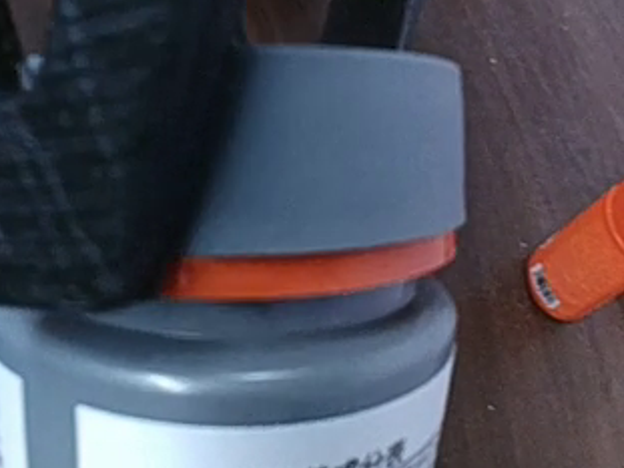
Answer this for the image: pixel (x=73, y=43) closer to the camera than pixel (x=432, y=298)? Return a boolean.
True
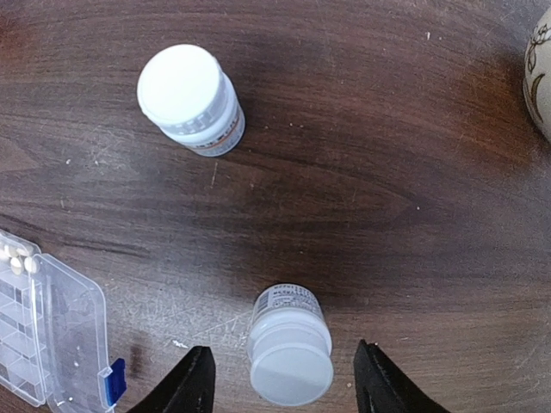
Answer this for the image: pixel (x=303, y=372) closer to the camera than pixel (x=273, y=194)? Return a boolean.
True
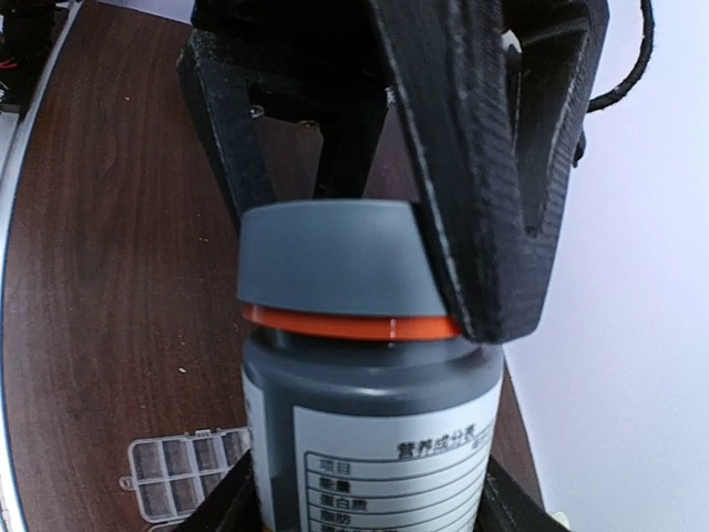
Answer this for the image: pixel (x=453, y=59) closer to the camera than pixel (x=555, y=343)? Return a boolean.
True
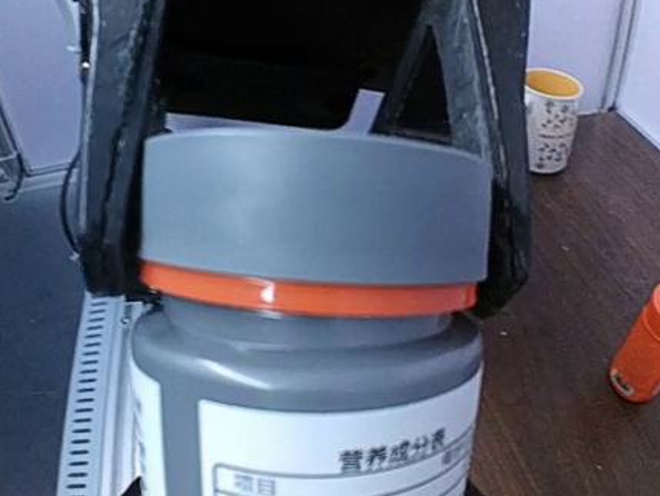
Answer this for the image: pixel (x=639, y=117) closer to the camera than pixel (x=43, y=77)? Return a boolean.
False
